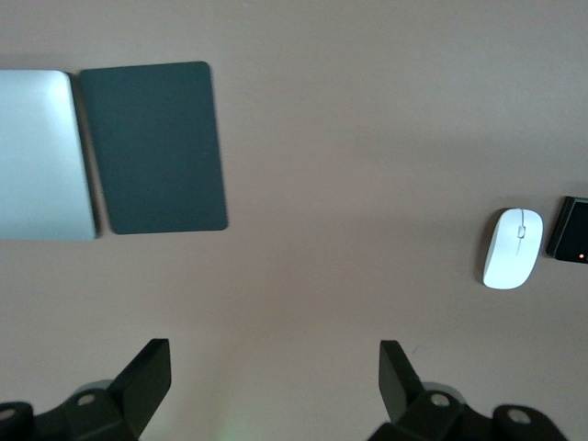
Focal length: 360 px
Using camera axes x right, y down, z forward, what displacement in m would take the gripper's fingertips to the silver laptop?
Answer:
[-0.319, -0.089, 0.300]
State the position of the mouse relative to the fingertips of the gripper as x, y, z values in m, with the camera axes being x right, y down, z forward.
Answer:
[0.287, -0.027, 0.288]
